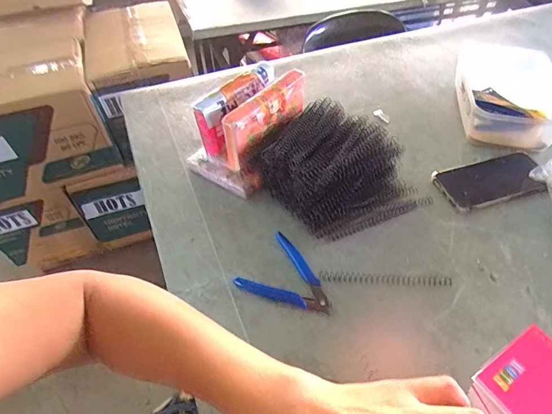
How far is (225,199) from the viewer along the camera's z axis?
0.57 m

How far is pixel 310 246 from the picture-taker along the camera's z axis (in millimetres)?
507

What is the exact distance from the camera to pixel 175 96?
782 millimetres

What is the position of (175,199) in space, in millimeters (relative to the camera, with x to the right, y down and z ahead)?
(-146, -11, 577)

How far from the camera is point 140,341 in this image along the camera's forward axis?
292 mm

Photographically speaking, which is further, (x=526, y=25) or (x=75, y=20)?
(x=75, y=20)

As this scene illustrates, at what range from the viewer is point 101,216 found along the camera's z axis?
146.8cm

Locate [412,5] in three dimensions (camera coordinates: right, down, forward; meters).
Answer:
(0.560, -0.826, 1.532)

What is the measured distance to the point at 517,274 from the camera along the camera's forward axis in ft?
1.50

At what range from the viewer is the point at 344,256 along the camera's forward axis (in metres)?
0.49

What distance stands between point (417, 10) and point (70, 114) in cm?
135.5

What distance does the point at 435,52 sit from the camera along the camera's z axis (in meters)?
0.86

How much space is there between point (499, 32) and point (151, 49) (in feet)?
3.63

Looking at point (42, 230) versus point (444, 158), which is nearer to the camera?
point (444, 158)

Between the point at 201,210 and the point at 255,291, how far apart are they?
0.16m

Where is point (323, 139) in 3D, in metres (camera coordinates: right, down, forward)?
(0.067, -0.094, 0.532)

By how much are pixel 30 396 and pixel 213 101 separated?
1.20m

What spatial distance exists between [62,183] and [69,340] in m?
1.15

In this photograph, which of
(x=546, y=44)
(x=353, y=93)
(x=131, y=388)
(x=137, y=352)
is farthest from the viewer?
(x=131, y=388)

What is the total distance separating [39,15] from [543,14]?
67.20 inches

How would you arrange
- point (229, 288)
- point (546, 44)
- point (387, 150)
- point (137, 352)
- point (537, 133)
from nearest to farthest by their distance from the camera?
point (137, 352) → point (229, 288) → point (387, 150) → point (537, 133) → point (546, 44)

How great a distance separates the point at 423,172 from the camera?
0.58 meters

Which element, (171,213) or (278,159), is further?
(171,213)
